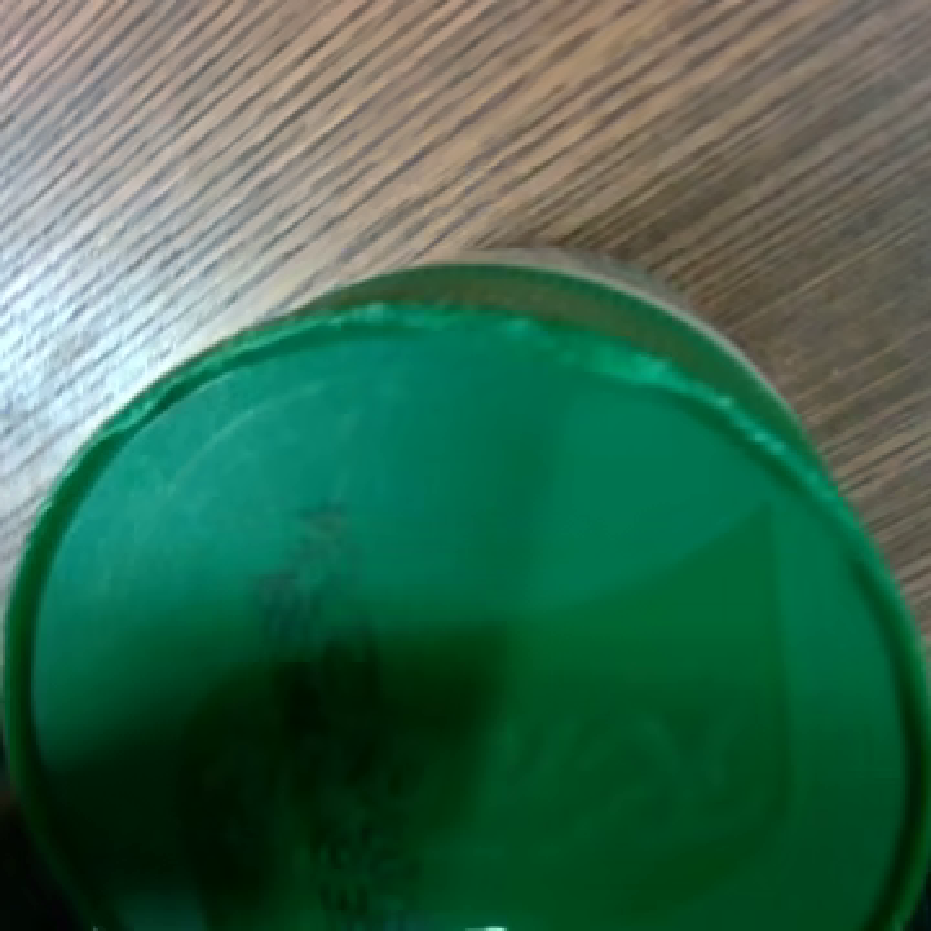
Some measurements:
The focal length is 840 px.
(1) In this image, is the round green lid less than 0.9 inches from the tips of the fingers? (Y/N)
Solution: N
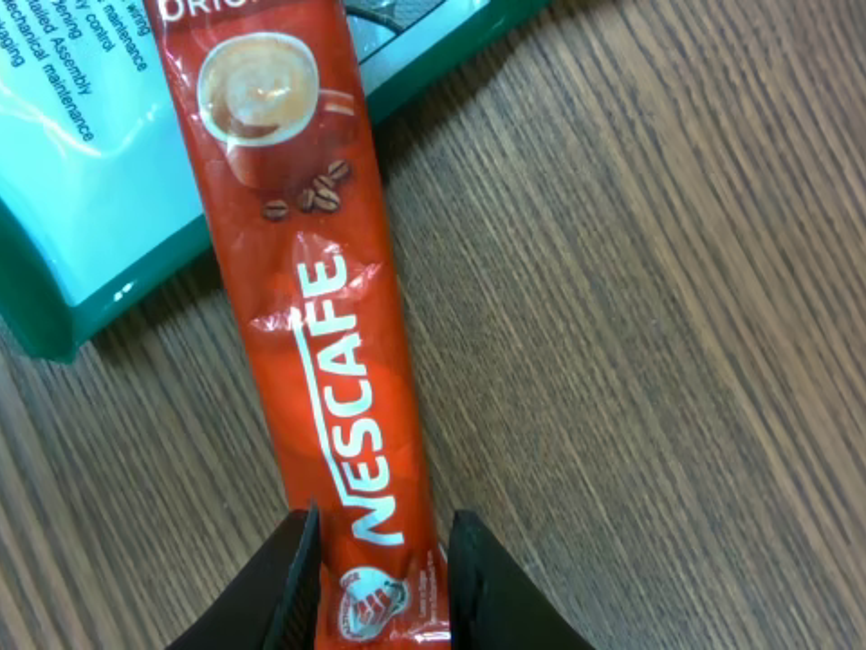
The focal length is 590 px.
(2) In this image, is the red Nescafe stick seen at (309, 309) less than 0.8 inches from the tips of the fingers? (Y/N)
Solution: N
